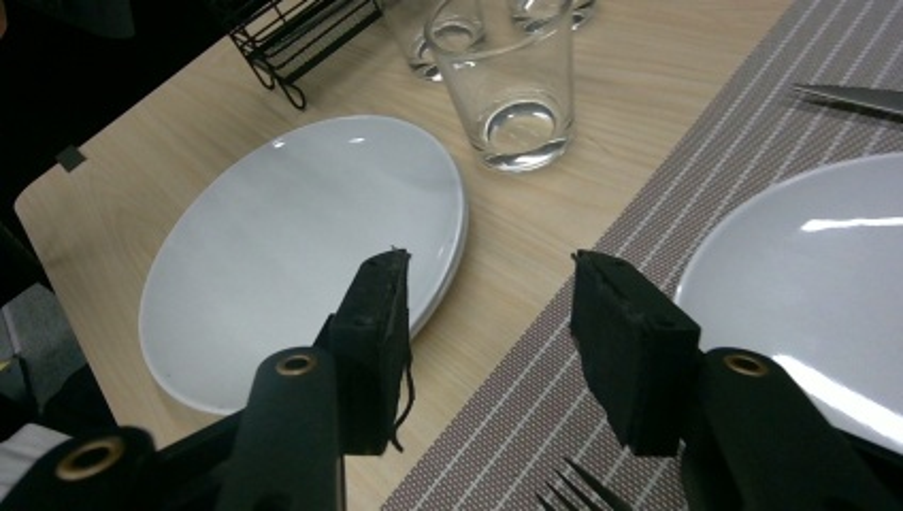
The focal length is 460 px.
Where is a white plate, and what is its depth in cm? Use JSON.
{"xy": [346, 192], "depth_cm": 30.1}
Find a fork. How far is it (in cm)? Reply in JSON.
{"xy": [593, 484], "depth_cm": 17.5}
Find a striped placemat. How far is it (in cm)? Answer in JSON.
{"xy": [763, 135], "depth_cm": 24.1}
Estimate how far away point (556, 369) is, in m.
0.204
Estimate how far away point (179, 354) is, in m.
0.250
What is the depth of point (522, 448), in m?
0.190
